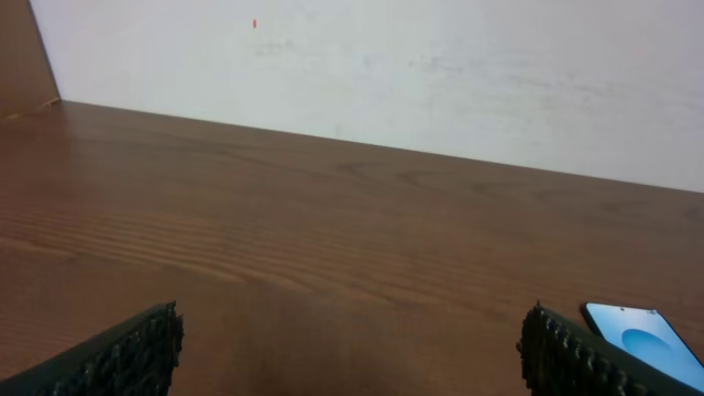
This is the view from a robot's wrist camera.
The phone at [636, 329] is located 349 mm from the end effector's fingertips.
